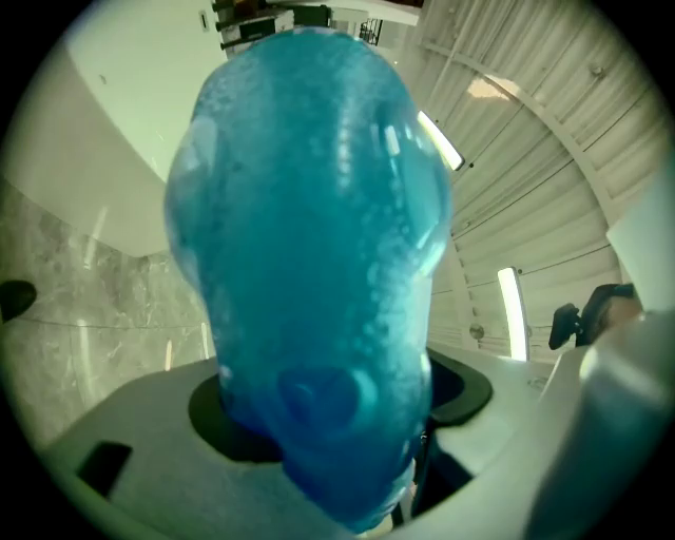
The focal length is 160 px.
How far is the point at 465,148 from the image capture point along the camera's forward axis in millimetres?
1438

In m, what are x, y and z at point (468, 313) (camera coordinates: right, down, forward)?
(1.776, 0.635, 1.878)

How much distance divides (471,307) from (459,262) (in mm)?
672

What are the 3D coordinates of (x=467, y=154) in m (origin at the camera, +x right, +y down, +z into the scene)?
(1.569, -1.450, 1.444)

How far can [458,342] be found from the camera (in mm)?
1995

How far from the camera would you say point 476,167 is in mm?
1396

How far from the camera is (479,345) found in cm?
169.7

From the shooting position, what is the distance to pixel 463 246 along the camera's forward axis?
6.224 feet

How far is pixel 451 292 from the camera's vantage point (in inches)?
81.32

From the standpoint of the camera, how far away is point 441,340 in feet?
8.130

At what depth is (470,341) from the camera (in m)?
1.793

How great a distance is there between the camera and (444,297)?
223.4 centimetres

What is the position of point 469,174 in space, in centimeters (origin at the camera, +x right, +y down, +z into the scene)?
(158.9, -119.2, 151.7)
